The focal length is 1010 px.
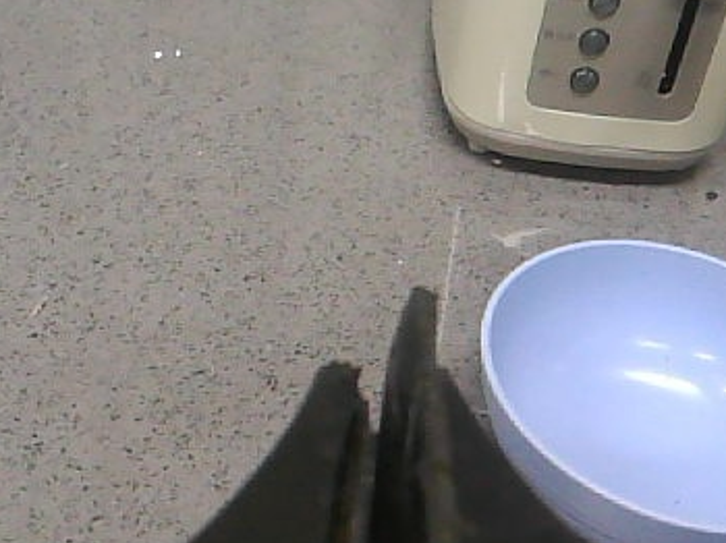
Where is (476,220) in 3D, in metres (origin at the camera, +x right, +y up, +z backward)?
(0.055, 0.025, -0.489)

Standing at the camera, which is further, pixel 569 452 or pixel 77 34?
pixel 77 34

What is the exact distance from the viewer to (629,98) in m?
0.48

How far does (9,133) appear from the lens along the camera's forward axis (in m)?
0.51

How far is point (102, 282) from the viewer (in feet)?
1.42

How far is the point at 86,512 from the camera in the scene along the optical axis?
0.35 metres

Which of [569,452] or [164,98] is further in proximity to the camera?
[164,98]

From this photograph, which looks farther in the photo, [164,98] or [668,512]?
[164,98]

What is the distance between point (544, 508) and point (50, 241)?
395 mm

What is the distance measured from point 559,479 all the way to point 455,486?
0.765ft

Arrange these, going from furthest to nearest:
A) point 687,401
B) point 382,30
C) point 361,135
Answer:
1. point 382,30
2. point 361,135
3. point 687,401

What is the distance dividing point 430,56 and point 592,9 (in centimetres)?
17.1

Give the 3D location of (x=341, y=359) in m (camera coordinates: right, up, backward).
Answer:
(-0.009, -0.035, -0.412)

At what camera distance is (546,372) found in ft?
1.28

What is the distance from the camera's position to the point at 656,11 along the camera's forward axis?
45.4cm

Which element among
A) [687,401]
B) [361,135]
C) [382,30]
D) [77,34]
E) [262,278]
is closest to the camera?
[687,401]

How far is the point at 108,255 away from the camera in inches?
17.57

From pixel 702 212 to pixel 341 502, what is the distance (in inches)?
18.04

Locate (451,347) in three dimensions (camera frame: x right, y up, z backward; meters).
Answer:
(0.037, -0.031, -0.422)

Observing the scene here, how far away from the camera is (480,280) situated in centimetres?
45.6

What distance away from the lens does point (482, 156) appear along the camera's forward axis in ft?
1.75

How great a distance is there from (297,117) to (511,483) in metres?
0.47

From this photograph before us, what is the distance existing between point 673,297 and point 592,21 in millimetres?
140
